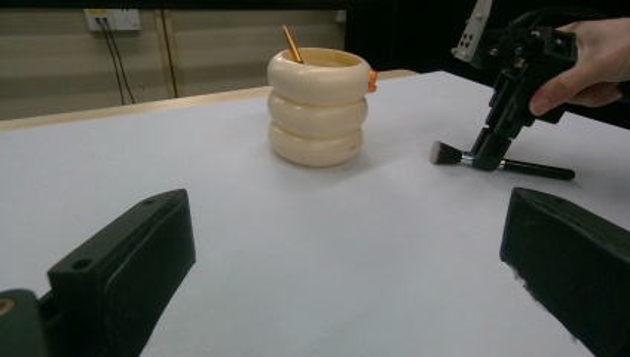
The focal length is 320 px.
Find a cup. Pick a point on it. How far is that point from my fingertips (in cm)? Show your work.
Where the fingertips would meet: at (342, 200), depth ~ 11.4 cm
Cup: at (315, 100), depth ~ 28.4 cm
Forward = object depth - fingertip depth = 28.4 - 11.4 = 17.0 cm
Right of the fingertips ~ -0.9 cm
Down from the fingertips ~ -7.6 cm
Distance = sqrt(forward**2 + right**2 + down**2) = sqrt(17.0**2 + (-0.9)**2 + (-7.6)**2) = 18.6 cm
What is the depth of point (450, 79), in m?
0.647
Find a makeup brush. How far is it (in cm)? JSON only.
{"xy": [447, 155], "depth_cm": 34.6}
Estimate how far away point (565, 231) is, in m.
0.070
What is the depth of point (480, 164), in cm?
33.7
